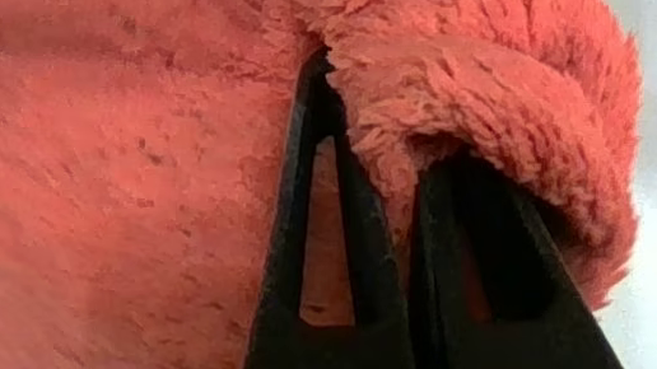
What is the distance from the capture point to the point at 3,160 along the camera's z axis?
0.118 m

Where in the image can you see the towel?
(115,174)

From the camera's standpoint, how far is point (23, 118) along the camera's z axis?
11.9 cm

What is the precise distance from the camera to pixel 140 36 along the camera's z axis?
0.120m

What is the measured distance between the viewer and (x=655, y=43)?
0.733ft

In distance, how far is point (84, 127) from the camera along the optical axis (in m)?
0.117

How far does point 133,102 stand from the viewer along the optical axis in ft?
0.384
